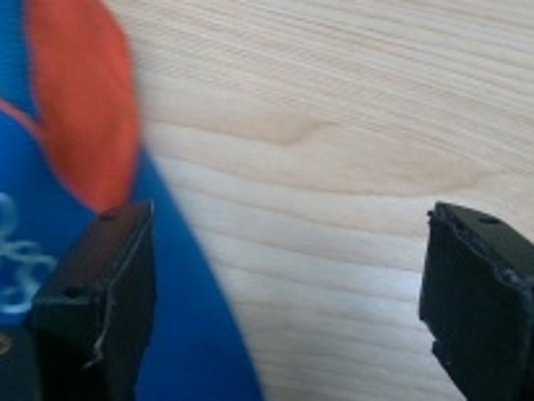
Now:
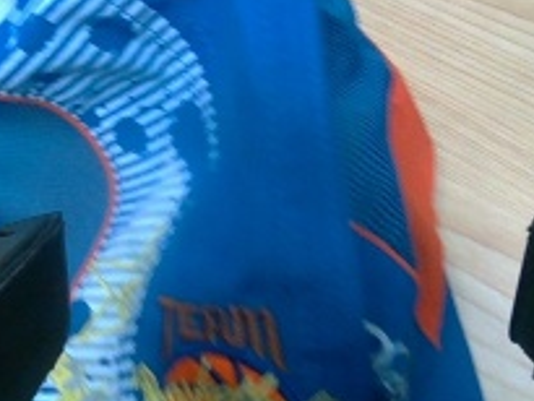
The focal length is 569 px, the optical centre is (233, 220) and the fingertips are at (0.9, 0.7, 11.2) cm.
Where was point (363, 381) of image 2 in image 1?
out of view
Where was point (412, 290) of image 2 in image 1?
[27, 139]
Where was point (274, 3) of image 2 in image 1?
out of view
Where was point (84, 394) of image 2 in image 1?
out of view
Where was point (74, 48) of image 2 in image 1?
out of view
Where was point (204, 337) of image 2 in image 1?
out of view
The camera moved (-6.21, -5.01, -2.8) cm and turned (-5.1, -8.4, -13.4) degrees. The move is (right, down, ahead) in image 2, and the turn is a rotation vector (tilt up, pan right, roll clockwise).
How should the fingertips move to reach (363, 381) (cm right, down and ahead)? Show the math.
In image 1: out of view, so can't triangulate
Estimated depth ~ 11.8 cm
Right of the camera = (x - centre x) * depth / focal length = (363 - 233) * 11.8 / 569 = 2.7 cm
Down from the camera = (y - centre y) * depth / focal length = (381 - 220) * 11.8 / 569 = 3.3 cm
From the fingertips = (right, down, depth) - fingertips = (2.7, 3.3, 11.8) - (0.9, 0.7, 11.2) = (1.8, 2.6, 0.6) cm
Between the fingers? no
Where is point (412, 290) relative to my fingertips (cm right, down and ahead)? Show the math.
In image 1: (27, 139)
Lens distortion: small
With the camera's turn undone = (27, 139) rotated by (5.1, 8.4, 13.4) degrees = (143, 56)
Disparity in x = 143 - 412 = -269 px
Pixels from centre = 143 - 233 = -90 px
Depth = (focal length * move right - pixels from centre * move ahead) / disparity = (569 * (-6.21) - (-90) * (-2.8)) / (-269) = (-3533.49 - 252) / (-269) = -3785.49 / (-269) = 14.1 cm
Right of the camera = (x - centre x) * depth / focal length = (412 - 233) * 14.1 / 569 = 4.4 cm
Down from the camera = (y - centre y) * depth / focal length = (290 - 220) * 14.1 / 569 = 1.7 cm
From the fingertips = (right, down, depth) - fingertips = (4.4, 1.7, 14.1) - (0.9, 0.7, 11.2) = (3.5, 1.0, 2.9) cm
Between the fingers? no
